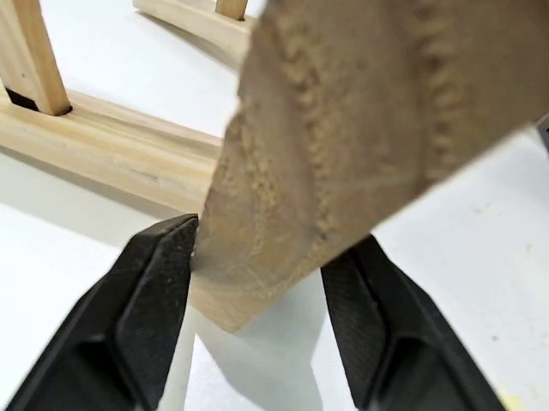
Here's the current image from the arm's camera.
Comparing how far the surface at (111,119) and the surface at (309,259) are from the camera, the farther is the surface at (111,119).
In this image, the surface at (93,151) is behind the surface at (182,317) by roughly 3.6 cm.
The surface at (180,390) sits 9.5 cm from the camera.
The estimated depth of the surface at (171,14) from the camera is 26.2 cm.
